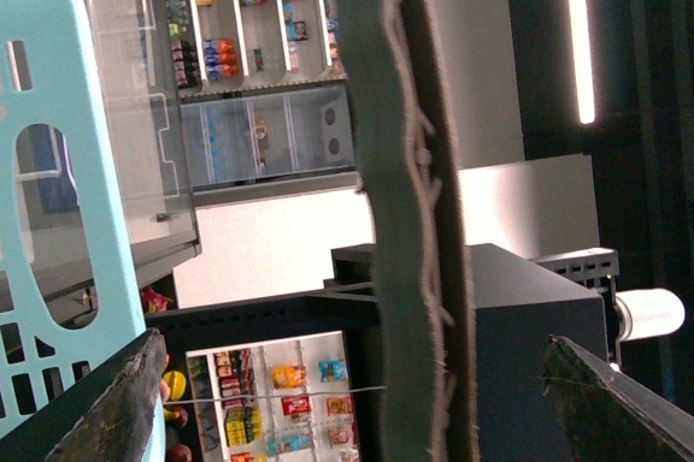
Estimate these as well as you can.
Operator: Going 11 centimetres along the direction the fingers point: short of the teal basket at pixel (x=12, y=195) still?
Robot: Yes.
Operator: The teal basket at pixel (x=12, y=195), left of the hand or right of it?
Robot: The teal basket at pixel (x=12, y=195)? left.
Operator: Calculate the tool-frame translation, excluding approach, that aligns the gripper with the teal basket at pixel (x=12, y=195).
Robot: It's 16.1 centimetres to the left and 2.8 centimetres down.
